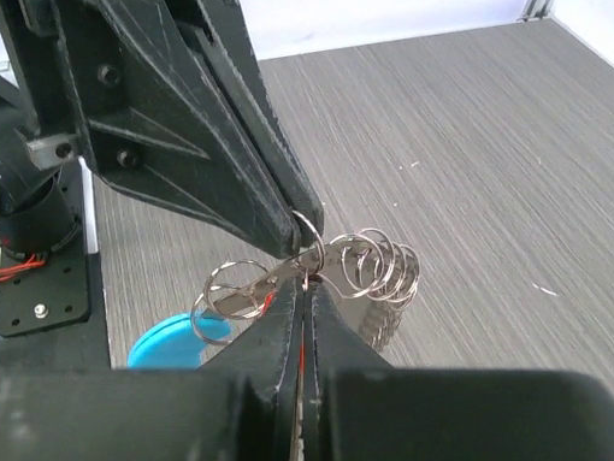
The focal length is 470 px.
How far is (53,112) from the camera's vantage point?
16.3 cm

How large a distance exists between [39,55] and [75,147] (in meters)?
0.032

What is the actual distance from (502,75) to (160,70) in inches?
23.95

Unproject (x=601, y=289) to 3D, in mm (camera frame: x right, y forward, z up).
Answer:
(267, 420, -53)

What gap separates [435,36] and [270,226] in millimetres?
642

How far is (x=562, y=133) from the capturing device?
0.559 metres

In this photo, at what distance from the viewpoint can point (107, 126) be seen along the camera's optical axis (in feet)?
0.513

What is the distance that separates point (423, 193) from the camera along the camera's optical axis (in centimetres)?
48.8

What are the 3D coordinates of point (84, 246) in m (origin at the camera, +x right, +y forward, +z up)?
(-0.199, 0.421, -0.014)

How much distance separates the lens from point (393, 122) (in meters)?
0.559

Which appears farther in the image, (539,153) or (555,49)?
(555,49)

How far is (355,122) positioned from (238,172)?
43.9cm

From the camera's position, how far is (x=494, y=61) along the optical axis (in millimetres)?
650

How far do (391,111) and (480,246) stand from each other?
0.212 metres

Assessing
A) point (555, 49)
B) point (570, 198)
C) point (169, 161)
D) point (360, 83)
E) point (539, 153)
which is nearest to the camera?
point (169, 161)

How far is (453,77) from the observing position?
623 millimetres

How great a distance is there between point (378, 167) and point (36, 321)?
351mm

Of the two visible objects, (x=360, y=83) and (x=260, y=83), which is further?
(x=360, y=83)

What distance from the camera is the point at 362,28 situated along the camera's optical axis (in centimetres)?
72.6

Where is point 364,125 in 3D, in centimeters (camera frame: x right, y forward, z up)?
(6.7, 55.3, 12.2)

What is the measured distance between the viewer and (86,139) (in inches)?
6.35

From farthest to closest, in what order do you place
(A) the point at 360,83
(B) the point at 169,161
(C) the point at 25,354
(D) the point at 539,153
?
1. (A) the point at 360,83
2. (D) the point at 539,153
3. (C) the point at 25,354
4. (B) the point at 169,161

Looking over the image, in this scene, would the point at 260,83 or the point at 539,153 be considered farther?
the point at 539,153
